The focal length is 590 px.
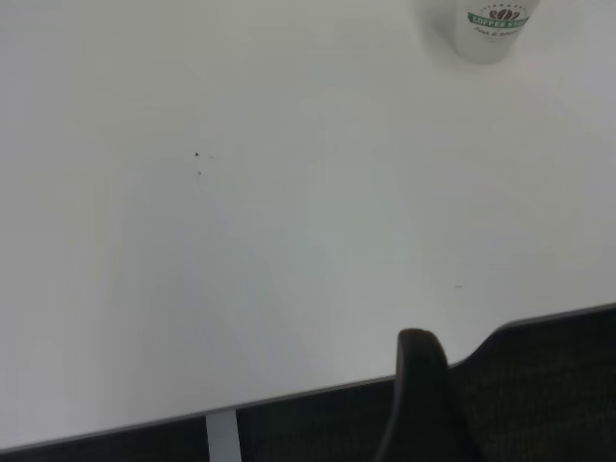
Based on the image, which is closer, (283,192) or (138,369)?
(138,369)

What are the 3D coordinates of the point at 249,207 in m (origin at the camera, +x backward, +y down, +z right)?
(-0.532, -0.028, -0.059)

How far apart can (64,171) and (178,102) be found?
12.5 cm

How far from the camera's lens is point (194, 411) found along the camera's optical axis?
45.7 cm

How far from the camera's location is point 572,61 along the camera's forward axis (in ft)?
1.98

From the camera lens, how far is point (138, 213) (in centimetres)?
52.9

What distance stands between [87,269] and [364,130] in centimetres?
28.2

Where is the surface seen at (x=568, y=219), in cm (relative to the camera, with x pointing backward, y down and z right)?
(-52.8, -1.6, 22.5)

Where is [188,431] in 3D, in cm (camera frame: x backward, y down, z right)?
(-133.0, 43.5, -28.3)

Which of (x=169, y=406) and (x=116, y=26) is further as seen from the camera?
(x=116, y=26)

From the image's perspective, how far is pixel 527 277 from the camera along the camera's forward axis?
50.5cm

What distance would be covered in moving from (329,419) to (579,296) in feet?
3.04

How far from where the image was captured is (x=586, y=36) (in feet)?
2.02

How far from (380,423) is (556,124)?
3.032 ft

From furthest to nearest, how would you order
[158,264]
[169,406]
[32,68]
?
[32,68]
[158,264]
[169,406]

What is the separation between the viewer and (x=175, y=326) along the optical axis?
0.48 m

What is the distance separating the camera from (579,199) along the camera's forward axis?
537 millimetres

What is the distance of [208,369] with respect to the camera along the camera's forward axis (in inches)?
18.53

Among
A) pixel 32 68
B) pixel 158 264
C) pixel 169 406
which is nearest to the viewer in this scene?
pixel 169 406

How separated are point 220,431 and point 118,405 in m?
0.93

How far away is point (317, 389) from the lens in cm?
46.6

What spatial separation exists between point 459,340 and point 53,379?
324mm

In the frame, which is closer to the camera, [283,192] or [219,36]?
[283,192]
